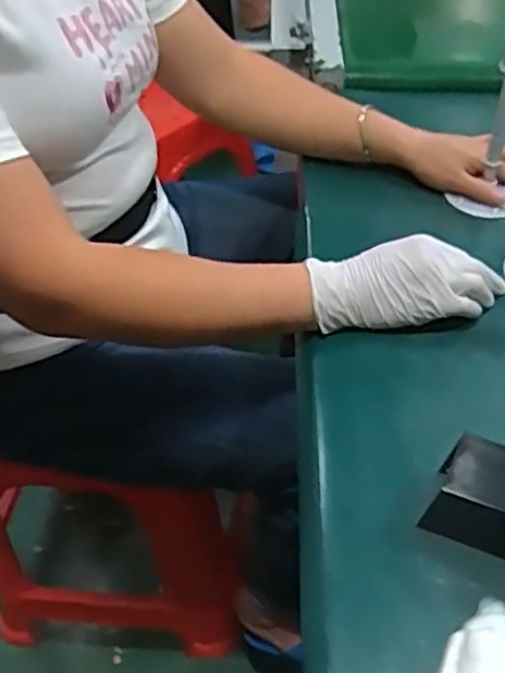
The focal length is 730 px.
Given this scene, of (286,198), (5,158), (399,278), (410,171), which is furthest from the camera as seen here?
(286,198)

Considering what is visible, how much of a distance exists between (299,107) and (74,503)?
2.820 feet

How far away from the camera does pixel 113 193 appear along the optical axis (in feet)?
2.402

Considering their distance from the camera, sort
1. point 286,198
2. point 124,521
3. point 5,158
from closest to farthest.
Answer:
1. point 5,158
2. point 286,198
3. point 124,521

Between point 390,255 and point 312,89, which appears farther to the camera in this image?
point 312,89

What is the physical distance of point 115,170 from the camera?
0.733m

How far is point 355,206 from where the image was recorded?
831 millimetres

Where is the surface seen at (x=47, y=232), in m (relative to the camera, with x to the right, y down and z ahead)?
(-0.150, -0.076, 0.566)

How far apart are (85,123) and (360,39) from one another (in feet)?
3.121

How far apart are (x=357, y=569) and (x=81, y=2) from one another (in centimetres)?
51.4

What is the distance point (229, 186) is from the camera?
0.991 m

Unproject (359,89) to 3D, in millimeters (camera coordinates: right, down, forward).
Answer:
(153, -344, 1034)

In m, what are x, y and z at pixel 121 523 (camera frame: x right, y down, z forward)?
(-0.243, 0.352, 1.381)

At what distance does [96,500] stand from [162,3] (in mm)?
886

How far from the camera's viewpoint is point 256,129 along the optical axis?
90.9 centimetres

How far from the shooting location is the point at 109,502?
4.536ft

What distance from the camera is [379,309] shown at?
2.116 feet

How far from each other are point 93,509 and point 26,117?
0.918 m

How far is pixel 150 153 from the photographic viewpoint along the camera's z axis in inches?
30.97

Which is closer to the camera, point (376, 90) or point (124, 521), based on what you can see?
point (376, 90)

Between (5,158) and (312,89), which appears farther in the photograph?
(312,89)

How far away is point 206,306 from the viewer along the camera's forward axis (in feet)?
1.998

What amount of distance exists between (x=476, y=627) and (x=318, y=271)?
0.427 meters
